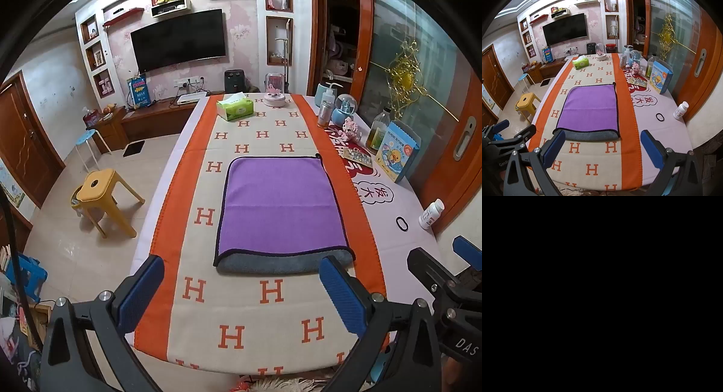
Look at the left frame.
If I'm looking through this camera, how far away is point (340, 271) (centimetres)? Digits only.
8.7
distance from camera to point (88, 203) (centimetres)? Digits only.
94.4
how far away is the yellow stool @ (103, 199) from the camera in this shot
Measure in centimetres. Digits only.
96.5
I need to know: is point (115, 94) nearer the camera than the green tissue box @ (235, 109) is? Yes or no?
no
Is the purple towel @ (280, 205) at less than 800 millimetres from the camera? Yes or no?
yes
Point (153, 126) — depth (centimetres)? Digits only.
195.8
